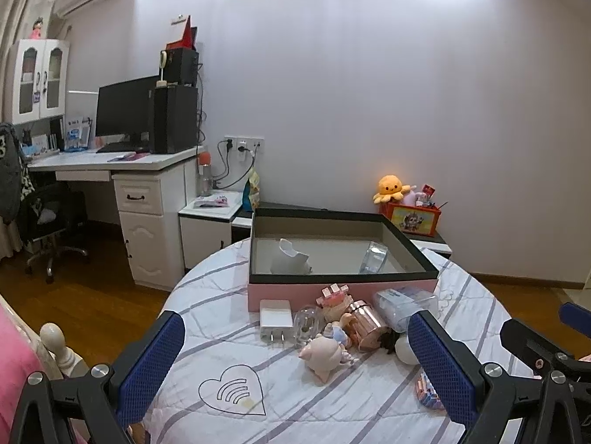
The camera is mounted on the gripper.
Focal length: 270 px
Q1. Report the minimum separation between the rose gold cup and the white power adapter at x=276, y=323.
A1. 6.7cm

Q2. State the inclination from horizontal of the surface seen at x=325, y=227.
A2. 79°

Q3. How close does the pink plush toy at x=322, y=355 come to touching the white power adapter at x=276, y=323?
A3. 3.8cm

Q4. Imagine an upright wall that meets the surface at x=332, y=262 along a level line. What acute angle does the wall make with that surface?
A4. 89°

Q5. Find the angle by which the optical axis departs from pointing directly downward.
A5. 68°

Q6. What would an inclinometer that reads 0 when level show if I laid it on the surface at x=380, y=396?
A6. 0°

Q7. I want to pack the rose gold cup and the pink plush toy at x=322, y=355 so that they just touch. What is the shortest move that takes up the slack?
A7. 2.0cm

